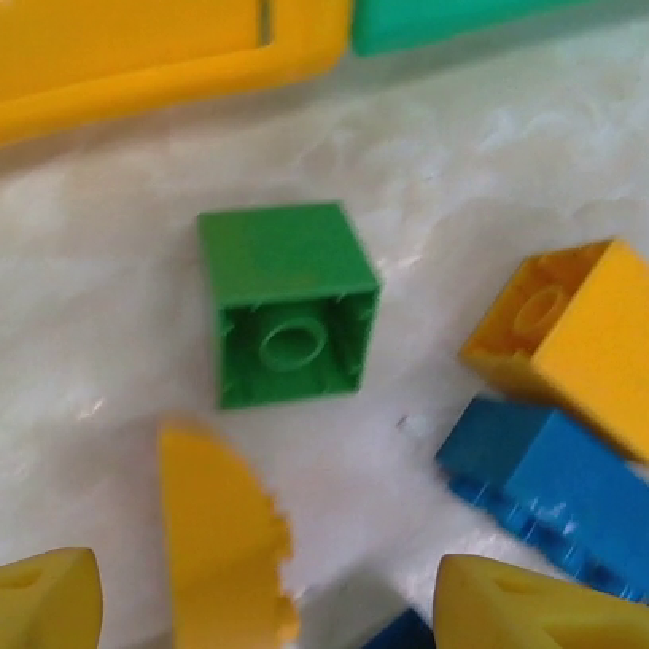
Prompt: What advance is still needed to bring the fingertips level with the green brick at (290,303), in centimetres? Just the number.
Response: 5

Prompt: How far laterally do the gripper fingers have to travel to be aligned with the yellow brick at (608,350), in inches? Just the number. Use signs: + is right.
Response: +3

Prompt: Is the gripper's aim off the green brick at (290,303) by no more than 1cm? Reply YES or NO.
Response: NO.

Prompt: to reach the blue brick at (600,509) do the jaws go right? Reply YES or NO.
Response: YES.

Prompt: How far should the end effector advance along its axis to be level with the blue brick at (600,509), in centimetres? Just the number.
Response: 3

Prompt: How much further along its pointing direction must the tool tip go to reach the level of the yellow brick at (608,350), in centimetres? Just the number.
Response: 4

